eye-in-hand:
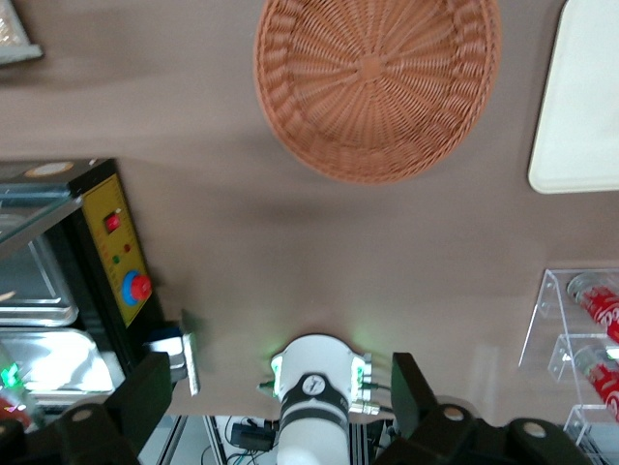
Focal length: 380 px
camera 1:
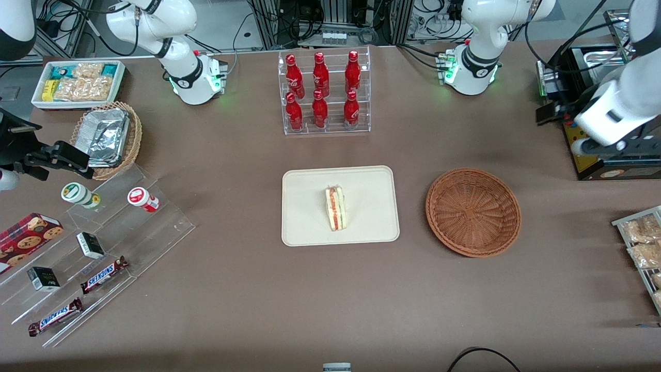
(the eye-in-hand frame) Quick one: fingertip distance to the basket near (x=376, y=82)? 17.1in
